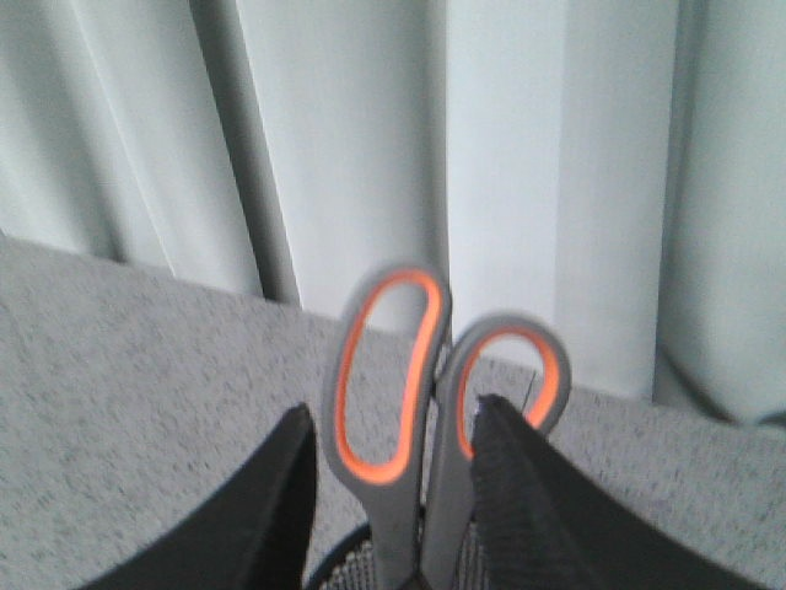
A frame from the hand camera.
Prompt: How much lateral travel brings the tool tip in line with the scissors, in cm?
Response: right by 0.4 centimeters

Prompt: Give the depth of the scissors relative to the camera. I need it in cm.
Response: 19.6 centimeters

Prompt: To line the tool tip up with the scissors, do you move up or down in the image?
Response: down

